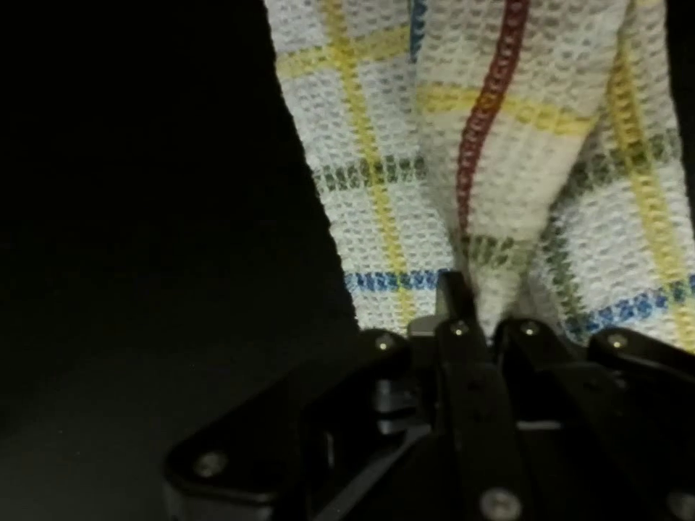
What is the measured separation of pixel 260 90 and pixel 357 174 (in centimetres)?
5.3

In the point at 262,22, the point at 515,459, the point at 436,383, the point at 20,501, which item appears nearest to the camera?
the point at 515,459

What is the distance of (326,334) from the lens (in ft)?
0.83

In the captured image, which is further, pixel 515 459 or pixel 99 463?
pixel 99 463

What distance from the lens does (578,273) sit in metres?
0.17

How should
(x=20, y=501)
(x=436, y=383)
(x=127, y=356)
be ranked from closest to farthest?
(x=436, y=383) → (x=127, y=356) → (x=20, y=501)

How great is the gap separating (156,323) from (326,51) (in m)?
0.18

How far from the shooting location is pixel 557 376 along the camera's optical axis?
0.10 m

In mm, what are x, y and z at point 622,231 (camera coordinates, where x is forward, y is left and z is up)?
(162, -86, 9)

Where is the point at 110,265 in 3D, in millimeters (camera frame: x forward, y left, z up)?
(290, 126, -3)

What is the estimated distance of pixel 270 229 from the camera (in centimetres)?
23.7

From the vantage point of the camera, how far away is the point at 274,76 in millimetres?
206

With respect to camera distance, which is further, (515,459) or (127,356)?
(127,356)

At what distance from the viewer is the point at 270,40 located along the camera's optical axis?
0.20 metres

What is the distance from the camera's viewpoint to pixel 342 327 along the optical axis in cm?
24.6

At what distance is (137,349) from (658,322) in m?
0.26

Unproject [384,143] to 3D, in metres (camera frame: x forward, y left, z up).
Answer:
(0.189, -0.013, 0.042)

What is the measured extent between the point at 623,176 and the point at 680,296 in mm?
43

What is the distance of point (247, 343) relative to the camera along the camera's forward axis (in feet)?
0.90

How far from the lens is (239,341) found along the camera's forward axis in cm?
27.5

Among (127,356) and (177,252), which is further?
(127,356)

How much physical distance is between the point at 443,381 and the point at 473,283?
0.216 feet

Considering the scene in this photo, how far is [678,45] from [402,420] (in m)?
0.13
